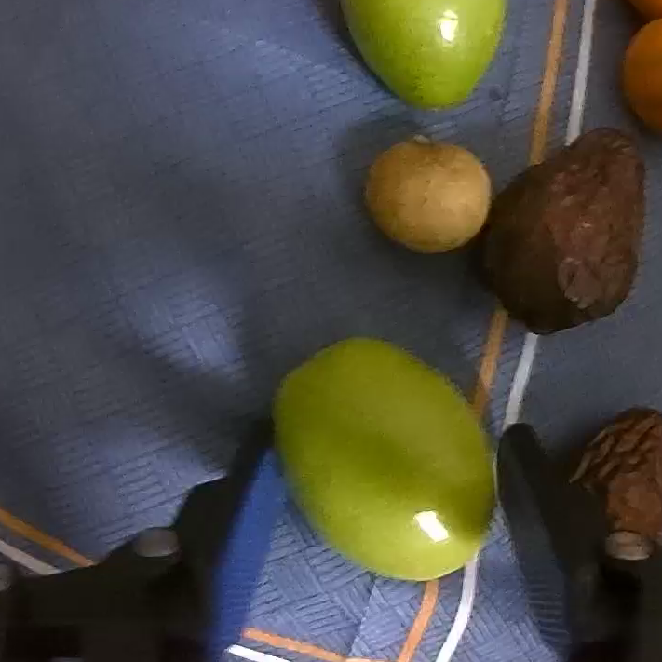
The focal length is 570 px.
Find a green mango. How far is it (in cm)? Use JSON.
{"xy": [384, 450], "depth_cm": 9.1}
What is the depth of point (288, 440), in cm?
9.9
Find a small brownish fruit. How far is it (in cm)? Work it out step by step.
Pixel: (425, 189)
Edges: (366, 181), (488, 210)
Span in the image = √((488 − 366)² + (210 − 181)²) = 125 px
Real span ≈ 2.5 cm
Distance = focal length × real span ÷ span in the image = 570 × 2.5 ÷ 125 = 11.4 cm
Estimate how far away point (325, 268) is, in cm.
12.3
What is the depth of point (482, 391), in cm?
12.8
